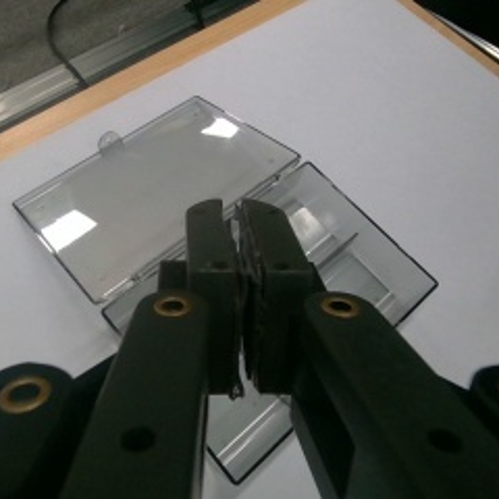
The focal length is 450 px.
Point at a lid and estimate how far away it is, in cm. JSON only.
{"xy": [104, 213], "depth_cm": 34.5}
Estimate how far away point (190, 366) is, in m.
0.064
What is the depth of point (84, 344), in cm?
30.6
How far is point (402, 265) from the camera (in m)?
0.311
